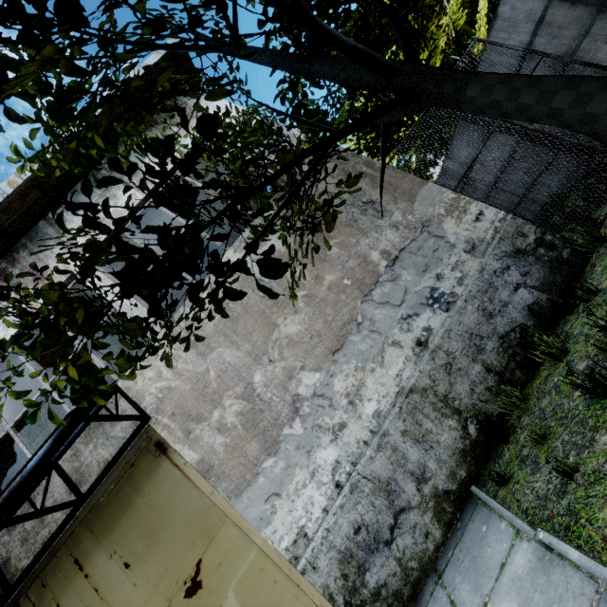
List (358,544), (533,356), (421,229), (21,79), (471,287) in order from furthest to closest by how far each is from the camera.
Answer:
(421,229), (471,287), (533,356), (358,544), (21,79)

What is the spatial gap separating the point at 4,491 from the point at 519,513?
5.45 metres

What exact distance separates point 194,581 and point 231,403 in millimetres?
2318

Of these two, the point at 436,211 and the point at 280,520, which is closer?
the point at 280,520

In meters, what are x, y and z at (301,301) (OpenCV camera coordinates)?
(-0.04, -0.04, 5.34)

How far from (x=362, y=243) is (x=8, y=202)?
7560 millimetres

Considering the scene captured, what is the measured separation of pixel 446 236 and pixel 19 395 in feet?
19.9

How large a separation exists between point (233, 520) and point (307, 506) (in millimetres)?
1073

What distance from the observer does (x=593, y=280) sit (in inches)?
171

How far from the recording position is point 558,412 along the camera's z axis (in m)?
3.30

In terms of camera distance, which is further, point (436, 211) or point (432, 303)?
point (436, 211)

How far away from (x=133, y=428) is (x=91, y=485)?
951 mm

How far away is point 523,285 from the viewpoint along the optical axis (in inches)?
191

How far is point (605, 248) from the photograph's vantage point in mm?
4555

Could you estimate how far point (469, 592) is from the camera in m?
2.95

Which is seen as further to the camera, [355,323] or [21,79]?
[355,323]

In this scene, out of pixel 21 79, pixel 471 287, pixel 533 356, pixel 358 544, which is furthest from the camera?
pixel 471 287

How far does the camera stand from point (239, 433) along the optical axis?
4.72m

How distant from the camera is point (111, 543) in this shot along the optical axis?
443 centimetres

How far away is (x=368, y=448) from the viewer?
14.4 ft

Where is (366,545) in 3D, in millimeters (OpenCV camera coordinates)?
(828, 3181, 3984)

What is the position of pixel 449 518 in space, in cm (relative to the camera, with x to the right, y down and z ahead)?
(190, 280, 395)

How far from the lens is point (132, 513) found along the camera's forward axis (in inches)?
178
